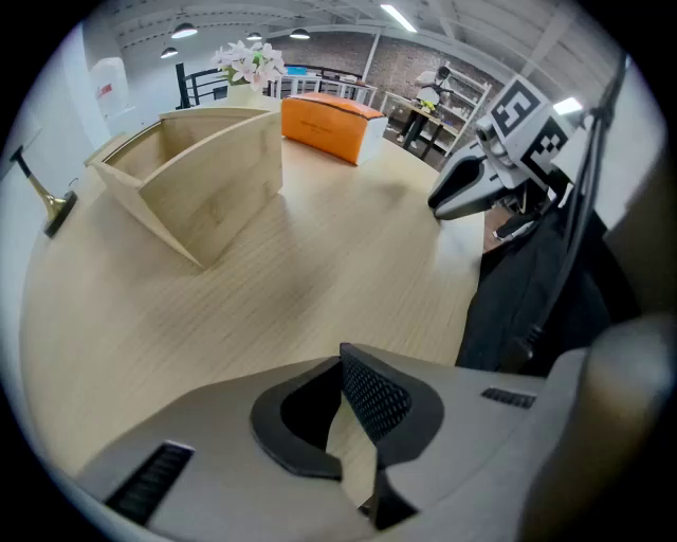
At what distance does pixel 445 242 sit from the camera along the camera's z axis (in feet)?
0.61

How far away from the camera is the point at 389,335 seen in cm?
11.7

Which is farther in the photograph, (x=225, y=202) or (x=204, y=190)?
(x=225, y=202)

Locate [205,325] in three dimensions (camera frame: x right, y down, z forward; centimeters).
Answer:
(-9.4, 4.0, 8.9)

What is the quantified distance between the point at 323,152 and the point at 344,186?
9.4 cm

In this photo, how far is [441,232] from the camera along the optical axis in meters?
0.19

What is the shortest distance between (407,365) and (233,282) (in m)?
0.13

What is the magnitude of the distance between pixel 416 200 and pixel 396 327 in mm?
190

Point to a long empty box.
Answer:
[196, 180]

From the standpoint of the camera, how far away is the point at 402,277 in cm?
14.4

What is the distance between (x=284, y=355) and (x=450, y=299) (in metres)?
0.16

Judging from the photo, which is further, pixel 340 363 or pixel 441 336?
pixel 441 336

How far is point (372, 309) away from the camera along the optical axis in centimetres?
12.4

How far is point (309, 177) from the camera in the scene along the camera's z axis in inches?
7.23

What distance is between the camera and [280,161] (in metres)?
0.13

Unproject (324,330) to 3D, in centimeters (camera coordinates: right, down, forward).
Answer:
(-1.1, 4.5, 10.8)

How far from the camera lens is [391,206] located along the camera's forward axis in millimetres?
191
